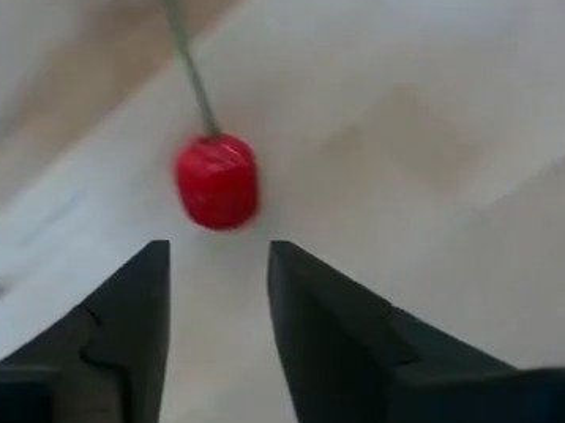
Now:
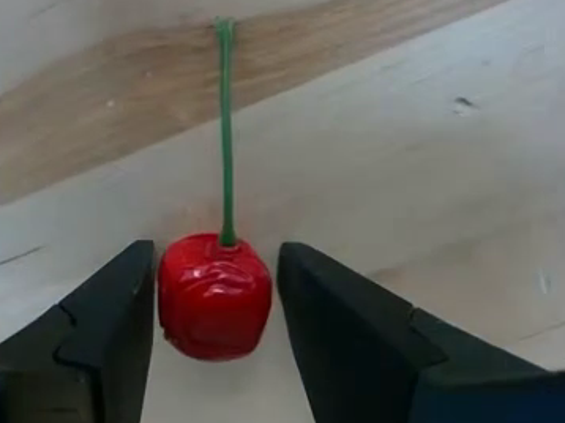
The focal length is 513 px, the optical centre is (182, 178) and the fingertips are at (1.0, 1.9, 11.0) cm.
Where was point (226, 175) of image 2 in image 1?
[200, 91]
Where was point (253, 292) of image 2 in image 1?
[241, 164]
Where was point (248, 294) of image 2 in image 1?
[238, 166]
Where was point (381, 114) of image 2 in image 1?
[301, 8]
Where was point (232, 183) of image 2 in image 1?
[206, 96]
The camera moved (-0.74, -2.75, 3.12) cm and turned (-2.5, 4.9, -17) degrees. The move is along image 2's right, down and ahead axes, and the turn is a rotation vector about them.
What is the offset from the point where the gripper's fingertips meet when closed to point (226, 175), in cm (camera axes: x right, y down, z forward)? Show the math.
Match in image 1: (200, 91)
Lens distortion: small
With the camera's turn undone = (200, 91) rotated by (2.5, -4.9, 17) degrees = (185, 71)
Disparity in y = 71 - 175 = -104 px
Pixels from centre = 71 - 178 = -107 px
Depth = (focal length * move down - pixels from centre * move ahead) / disparity = (513 * (-2.75) - (-107) * 3.12) / (-104) = (-1410.75 - (-333.84)) / (-104) = -1076.91 / (-104) = 10.4 cm
Right of the camera = (x - centre x) * depth / focal length = (226 - 182) * 10.4 / 513 = 0.9 cm
Down from the camera = (y - centre y) * depth / focal length = (175 - 178) * 10.4 / 513 = -0.1 cm
From the fingertips = (right, down, depth) - fingertips = (0.9, -0.1, 10.4) - (1.0, 1.9, 11.0) = (-0.1, -2.0, -0.6) cm
Between the fingers? no
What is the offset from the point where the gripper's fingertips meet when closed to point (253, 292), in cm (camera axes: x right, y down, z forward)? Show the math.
Match in image 1: (241, 164)
Lens distortion: small
With the camera's turn undone = (241, 164) rotated by (2.5, -4.9, 17) degrees = (202, 153)
Disparity in y = 153 - 292 = -139 px
Pixels from centre = 153 - 178 = -25 px
Depth = (focal length * move down - pixels from centre * move ahead) / disparity = (513 * (-2.75) - (-25) * 3.12) / (-139) = (-1410.75 - (-78)) / (-139) = -1332.75 / (-139) = 9.6 cm
Right of the camera = (x - centre x) * depth / focal length = (253 - 182) * 9.6 / 513 = 1.3 cm
Down from the camera = (y - centre y) * depth / focal length = (292 - 178) * 9.6 / 513 = 2.1 cm
From the fingertips = (right, down, depth) - fingertips = (1.3, 2.1, 9.6) - (1.0, 1.9, 11.0) = (0.3, 0.2, -1.4) cm
Between the fingers? yes
